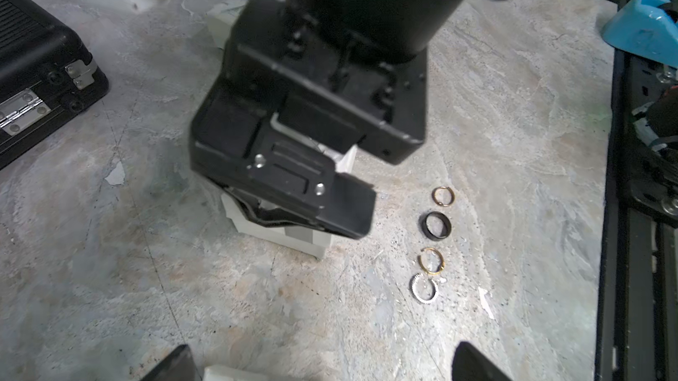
Query: how far ahead along the gripper direction is the black case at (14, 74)
[A] 28.4 cm [B] 15.7 cm [C] 8.7 cm
Result: B
Query: Shift needed to aim at the black case, excluding any forward motion?
[A] right 22.6 cm, down 6.6 cm [B] left 22.6 cm, up 6.6 cm [C] right 22.6 cm, up 6.6 cm [D] left 22.6 cm, down 6.6 cm
Result: B
